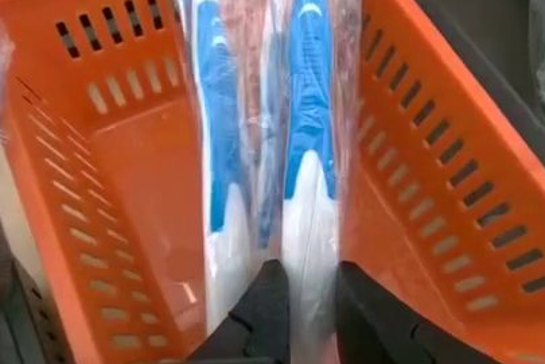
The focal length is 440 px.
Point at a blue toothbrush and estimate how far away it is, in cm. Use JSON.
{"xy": [310, 233], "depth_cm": 9.8}
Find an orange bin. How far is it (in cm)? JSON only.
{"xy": [467, 232], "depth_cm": 13.1}
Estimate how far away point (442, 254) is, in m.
0.144
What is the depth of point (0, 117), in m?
0.098
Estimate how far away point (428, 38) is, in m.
0.114
